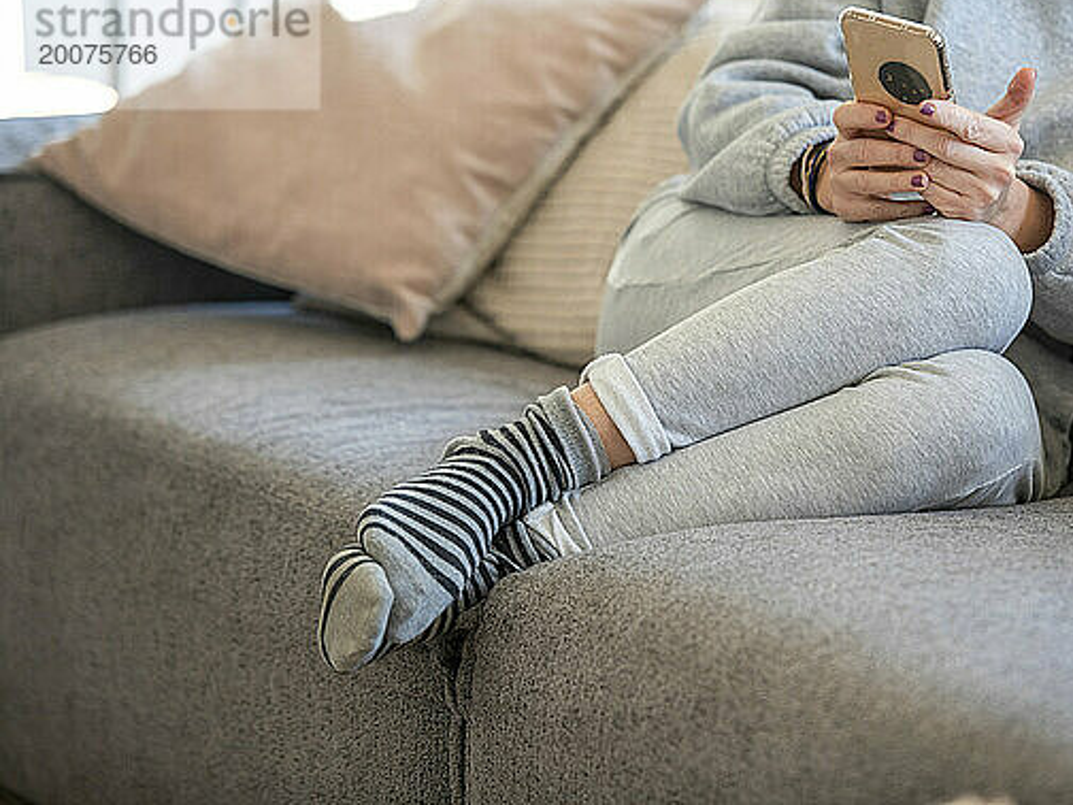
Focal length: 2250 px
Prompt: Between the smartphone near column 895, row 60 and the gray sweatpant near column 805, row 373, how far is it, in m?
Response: 0.24

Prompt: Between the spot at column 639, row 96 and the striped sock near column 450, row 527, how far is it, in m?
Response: 0.88

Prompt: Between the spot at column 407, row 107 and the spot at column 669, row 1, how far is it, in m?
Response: 0.29

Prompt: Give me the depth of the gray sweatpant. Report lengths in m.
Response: 1.62

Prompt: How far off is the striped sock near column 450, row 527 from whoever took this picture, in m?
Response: 1.53

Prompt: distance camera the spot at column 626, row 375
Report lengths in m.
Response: 1.61

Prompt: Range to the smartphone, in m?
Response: 1.65

